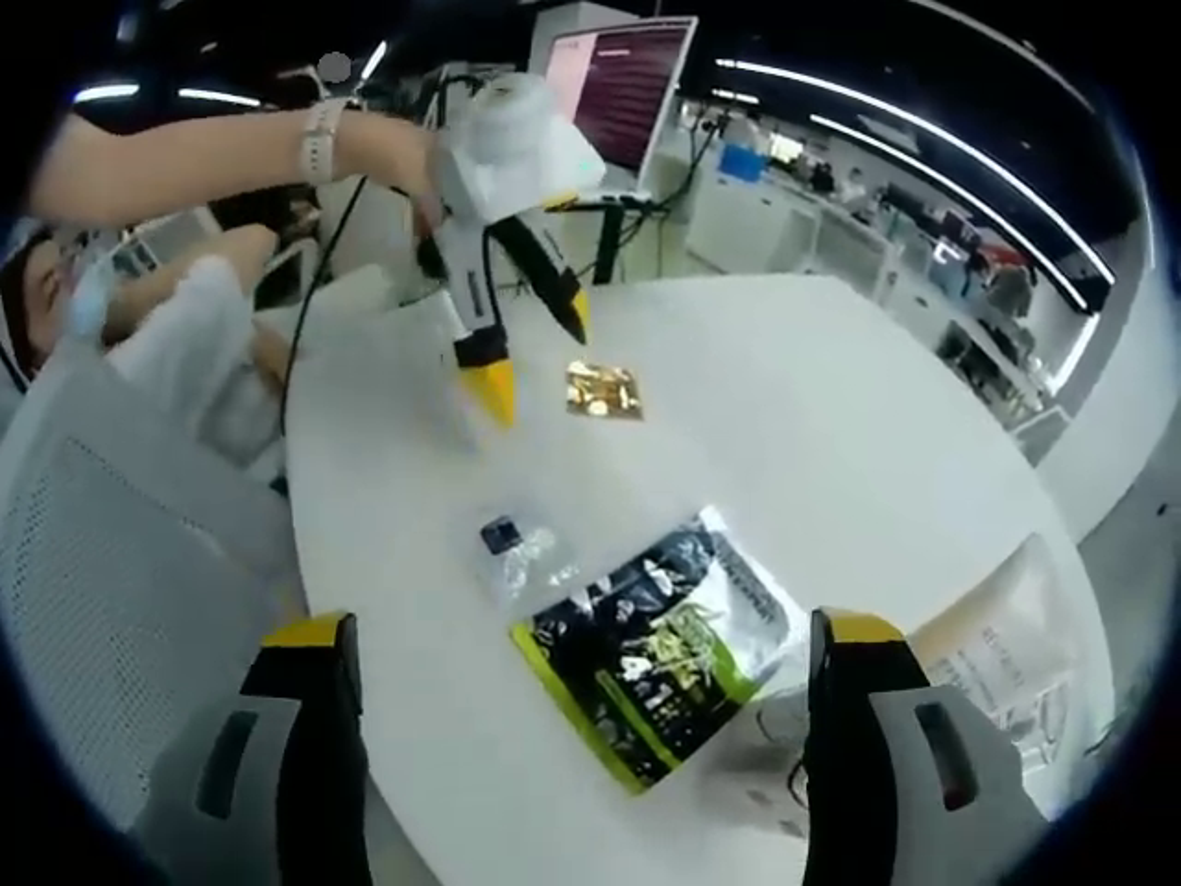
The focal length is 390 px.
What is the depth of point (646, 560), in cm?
23.5
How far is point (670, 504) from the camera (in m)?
0.27
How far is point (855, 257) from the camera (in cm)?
135.3
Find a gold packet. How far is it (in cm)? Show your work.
Location: (600, 392)
Edges: (567, 387), (637, 392)
Size in pixels = sqrt((637 - 567)**2 + (392 - 387)**2) = 70 px
True size ~ 6.2 cm
Distance from the camera = focal length * true size / size in pixels = 390 * 6.2 / 70 = 34.5 cm
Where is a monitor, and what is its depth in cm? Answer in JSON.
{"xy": [624, 120], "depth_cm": 34.9}
